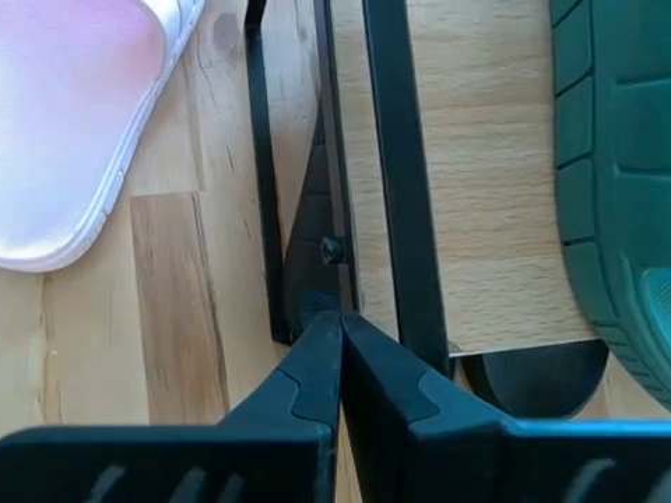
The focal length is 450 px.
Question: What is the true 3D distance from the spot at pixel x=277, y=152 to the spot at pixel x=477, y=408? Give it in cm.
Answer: About 24.2 cm apart.

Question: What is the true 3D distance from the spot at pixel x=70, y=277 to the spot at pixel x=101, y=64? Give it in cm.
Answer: About 11.8 cm apart.

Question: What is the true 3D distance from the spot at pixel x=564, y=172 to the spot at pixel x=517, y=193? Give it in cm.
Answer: About 1.7 cm apart.

